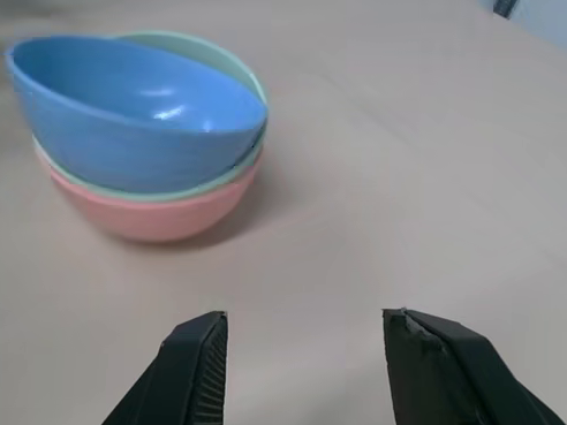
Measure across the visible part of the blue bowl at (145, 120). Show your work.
Actual span ≈ 11.5 cm
Endpoints: (16, 90), (250, 146)
Apparent span = √((250 - 16)² + (146 - 90)²) = 241 px
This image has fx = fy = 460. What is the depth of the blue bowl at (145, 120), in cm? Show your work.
Distance from the camera = focal length · actual span / apparent span = 460 · 11.5 / 241 = 22.0 cm
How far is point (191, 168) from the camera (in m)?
0.226
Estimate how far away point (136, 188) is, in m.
0.227
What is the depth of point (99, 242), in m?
0.274
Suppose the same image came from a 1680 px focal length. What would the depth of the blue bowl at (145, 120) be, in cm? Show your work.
Distance from the camera = focal length · actual span / apparent span = 1680 · 11.5 / 241 = 80.2 cm
